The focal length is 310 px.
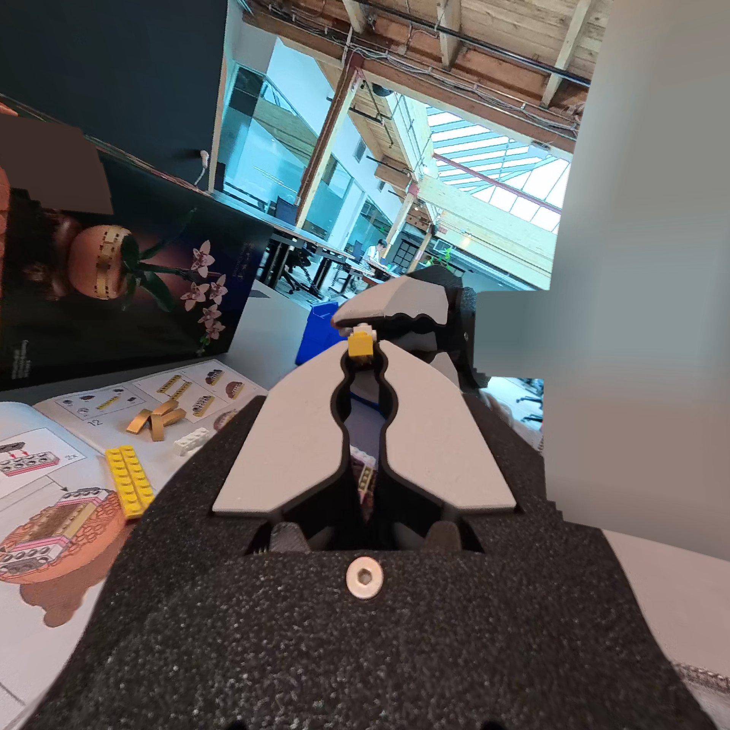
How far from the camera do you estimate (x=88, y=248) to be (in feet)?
0.755

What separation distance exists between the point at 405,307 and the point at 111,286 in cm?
25.9

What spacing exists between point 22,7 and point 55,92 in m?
0.049

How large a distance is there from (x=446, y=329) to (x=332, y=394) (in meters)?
0.134

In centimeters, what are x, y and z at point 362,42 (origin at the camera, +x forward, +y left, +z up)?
(374.5, 3.0, 394.0)

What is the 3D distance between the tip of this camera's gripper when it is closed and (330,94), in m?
6.406

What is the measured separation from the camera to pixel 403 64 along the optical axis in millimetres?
3627

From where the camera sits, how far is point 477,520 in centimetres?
6.2

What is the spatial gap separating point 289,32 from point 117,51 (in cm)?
553.1

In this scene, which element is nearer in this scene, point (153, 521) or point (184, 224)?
point (153, 521)

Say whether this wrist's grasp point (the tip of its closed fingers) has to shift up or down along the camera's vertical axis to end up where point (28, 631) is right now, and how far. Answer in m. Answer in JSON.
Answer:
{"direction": "down", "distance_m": 0.127}

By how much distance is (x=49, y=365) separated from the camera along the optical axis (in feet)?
0.823

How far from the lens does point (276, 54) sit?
412.9cm

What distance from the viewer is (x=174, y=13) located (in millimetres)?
332

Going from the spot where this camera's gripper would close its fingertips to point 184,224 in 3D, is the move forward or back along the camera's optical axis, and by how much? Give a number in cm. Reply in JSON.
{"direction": "forward", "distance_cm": 14.0}

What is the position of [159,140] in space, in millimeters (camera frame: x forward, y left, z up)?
(353, 238, 259)

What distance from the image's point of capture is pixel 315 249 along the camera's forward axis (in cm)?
354.4

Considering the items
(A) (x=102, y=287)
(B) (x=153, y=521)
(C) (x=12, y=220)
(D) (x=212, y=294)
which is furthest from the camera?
(D) (x=212, y=294)

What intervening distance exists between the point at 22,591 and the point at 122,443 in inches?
4.19

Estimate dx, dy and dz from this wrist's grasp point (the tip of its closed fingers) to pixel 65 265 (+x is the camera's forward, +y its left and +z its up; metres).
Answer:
(0.080, 0.219, 0.064)

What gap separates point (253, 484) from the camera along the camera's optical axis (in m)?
0.069

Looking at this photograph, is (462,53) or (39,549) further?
(462,53)

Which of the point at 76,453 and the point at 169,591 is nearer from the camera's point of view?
the point at 169,591

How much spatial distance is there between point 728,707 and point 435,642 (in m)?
0.144

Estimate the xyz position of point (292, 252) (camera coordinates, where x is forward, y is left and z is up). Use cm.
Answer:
(373.1, 88.7, 137.3)

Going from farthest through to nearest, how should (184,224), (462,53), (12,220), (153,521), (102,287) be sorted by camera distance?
(462,53)
(184,224)
(102,287)
(12,220)
(153,521)

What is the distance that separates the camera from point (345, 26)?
3.820 m
